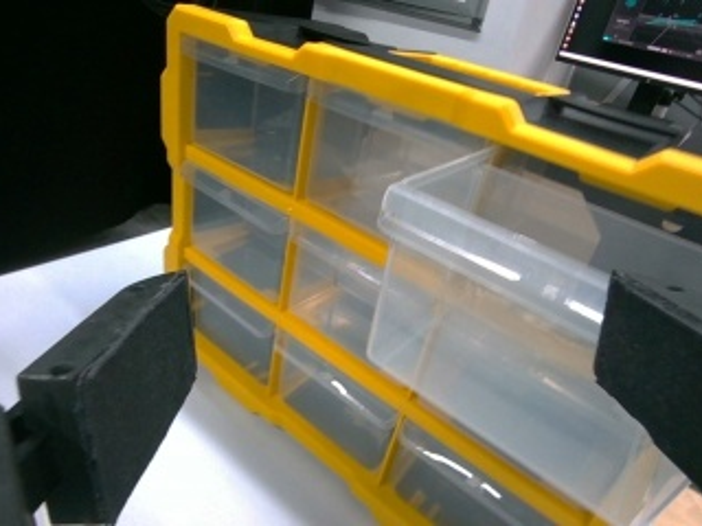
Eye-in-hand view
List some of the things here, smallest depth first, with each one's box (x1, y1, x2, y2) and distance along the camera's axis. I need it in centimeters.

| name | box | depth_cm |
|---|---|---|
| clear plastic drawer | [290, 230, 382, 357] | 33.2 |
| clear plastic drawer | [184, 39, 307, 188] | 33.3 |
| clear plastic drawer | [281, 338, 397, 469] | 36.1 |
| clear plastic drawer | [184, 167, 290, 300] | 37.4 |
| clear plastic drawer | [189, 270, 274, 384] | 44.2 |

